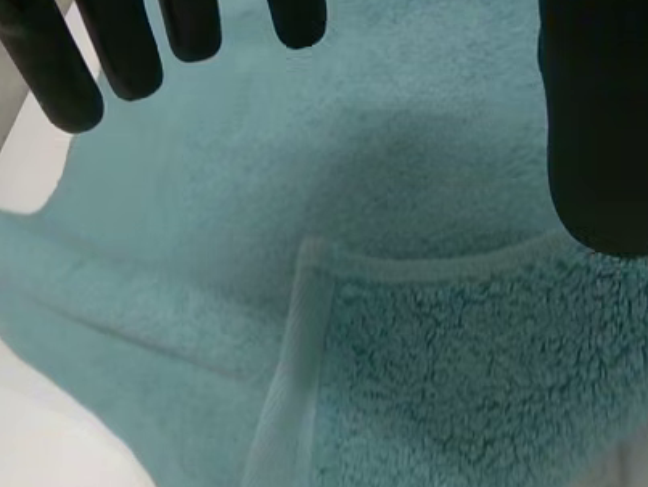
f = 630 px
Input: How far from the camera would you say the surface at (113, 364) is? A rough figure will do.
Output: 30 cm
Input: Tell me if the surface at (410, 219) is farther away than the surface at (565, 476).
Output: Yes
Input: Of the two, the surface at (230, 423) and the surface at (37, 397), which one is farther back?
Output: The surface at (37, 397)
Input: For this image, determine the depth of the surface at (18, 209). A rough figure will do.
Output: 48 cm
